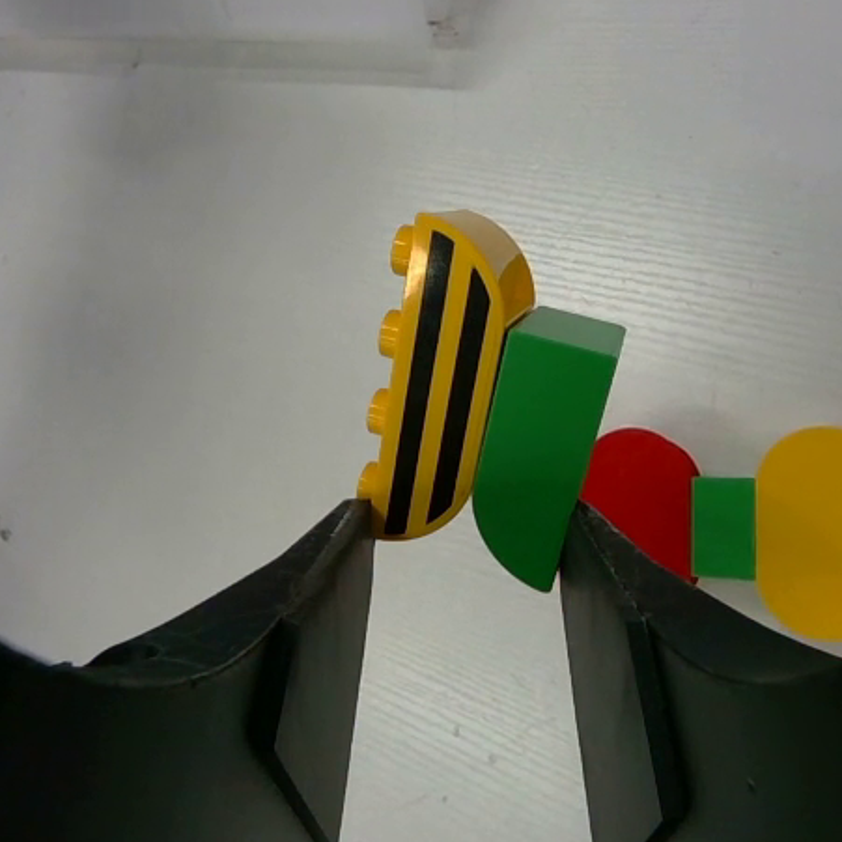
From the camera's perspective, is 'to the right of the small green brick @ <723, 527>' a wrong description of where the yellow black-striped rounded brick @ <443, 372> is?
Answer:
yes
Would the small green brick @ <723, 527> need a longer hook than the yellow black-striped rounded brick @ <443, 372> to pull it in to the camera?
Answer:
yes
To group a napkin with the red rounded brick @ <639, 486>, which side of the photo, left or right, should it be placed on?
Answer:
right
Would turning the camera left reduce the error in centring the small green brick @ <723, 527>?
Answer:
no
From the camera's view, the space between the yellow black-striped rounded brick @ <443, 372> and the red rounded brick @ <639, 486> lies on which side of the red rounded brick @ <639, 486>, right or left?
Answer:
left
